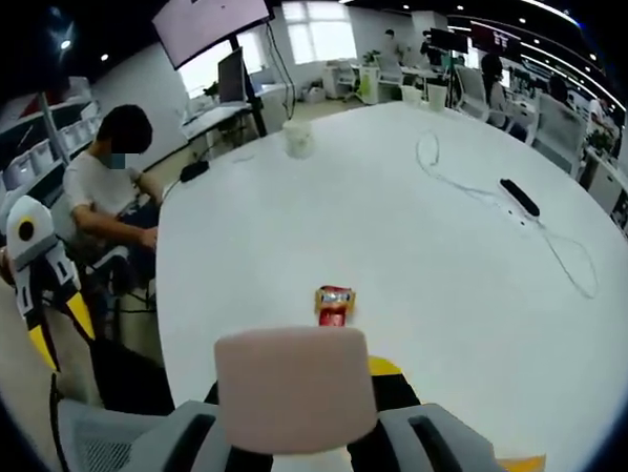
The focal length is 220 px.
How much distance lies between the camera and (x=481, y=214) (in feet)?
0.99

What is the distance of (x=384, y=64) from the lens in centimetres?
259.8

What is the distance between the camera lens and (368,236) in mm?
309

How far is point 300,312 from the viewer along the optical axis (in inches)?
9.65

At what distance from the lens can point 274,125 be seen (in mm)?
2084

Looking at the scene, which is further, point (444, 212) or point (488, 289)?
point (444, 212)

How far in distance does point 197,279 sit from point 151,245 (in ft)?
1.77

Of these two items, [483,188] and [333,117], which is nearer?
[483,188]

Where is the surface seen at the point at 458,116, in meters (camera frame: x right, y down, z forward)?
(0.599, -0.512, 0.684)

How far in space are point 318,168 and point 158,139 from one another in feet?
14.71

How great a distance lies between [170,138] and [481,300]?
4.80m

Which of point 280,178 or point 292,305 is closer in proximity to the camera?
point 292,305

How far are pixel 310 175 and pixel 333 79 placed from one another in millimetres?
4321

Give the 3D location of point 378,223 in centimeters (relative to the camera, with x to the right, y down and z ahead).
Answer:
(9.7, -1.9, 32.3)

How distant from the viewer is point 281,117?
6.860 feet

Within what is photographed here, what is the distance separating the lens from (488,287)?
216 millimetres

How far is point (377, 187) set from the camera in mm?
386

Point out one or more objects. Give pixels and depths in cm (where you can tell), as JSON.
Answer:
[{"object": "small red snack packet", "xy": [333, 303], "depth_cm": 22.4}, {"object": "white cable", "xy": [461, 186]}, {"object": "white worktop", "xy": [394, 200], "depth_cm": 35.5}, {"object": "black remote", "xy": [520, 196]}]
